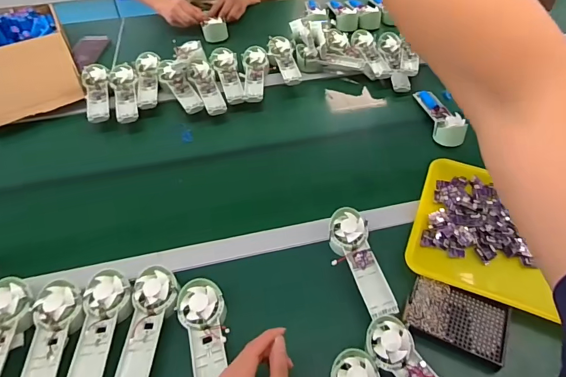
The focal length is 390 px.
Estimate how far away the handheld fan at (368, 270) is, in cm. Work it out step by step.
Edges: (339, 208), (380, 316)
Actual size ≈ 17.9 cm
Size in pixels = √((380 − 339)² + (316 − 208)²) = 116 px
Depth = focal length × actual size ÷ size in pixels = 390 × 17.9 ÷ 116 = 60.2 cm
